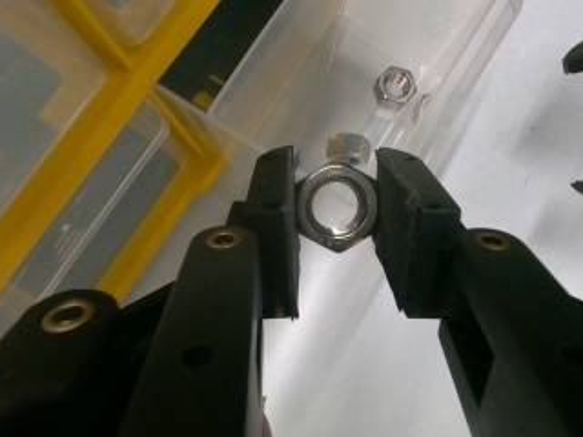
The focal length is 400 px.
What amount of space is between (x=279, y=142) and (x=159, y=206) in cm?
8.2

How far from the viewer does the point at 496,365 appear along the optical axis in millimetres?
61

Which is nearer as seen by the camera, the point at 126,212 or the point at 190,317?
the point at 190,317

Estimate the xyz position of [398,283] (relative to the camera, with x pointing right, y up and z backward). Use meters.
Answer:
(0.026, -0.016, -0.094)

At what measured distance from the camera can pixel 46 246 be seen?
0.454 feet

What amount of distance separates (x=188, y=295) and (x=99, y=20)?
87 millimetres

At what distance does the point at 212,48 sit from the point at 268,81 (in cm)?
4.3

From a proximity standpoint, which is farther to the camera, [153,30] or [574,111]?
[574,111]

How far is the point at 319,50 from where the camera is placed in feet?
0.852

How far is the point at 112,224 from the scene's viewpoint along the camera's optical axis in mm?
200

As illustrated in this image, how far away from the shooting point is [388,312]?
0.236 metres

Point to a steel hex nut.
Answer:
(339, 206)

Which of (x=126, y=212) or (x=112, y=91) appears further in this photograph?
(x=126, y=212)

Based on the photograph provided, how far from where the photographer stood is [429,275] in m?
0.087

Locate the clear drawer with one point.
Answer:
[436, 55]

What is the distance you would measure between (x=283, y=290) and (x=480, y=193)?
0.199 meters

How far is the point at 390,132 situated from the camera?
0.824 ft

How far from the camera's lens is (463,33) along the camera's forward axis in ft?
0.854

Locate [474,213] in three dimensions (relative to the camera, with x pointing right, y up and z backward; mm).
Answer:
(116, 3, -243)
